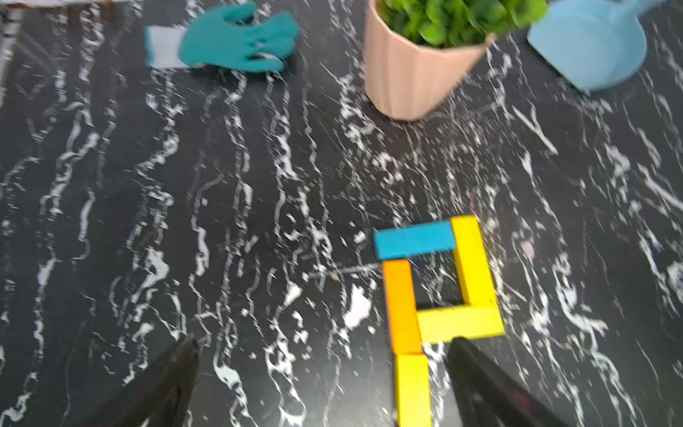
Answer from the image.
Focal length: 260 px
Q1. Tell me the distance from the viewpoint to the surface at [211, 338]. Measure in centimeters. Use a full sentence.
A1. The surface at [211, 338] lies at roughly 27.2 centimeters from the camera.

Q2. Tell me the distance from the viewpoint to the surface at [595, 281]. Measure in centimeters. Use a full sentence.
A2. The surface at [595, 281] lies at roughly 32.4 centimeters from the camera.

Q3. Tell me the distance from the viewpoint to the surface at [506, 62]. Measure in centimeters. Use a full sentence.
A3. The surface at [506, 62] lies at roughly 40.9 centimeters from the camera.

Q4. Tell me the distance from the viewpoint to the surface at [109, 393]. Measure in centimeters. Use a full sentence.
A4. The surface at [109, 393] lies at roughly 25.1 centimeters from the camera.

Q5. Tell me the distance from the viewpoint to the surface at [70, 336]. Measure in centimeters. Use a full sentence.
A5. The surface at [70, 336] lies at roughly 26.0 centimeters from the camera.

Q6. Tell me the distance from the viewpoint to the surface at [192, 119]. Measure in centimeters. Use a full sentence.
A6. The surface at [192, 119] lies at roughly 34.2 centimeters from the camera.

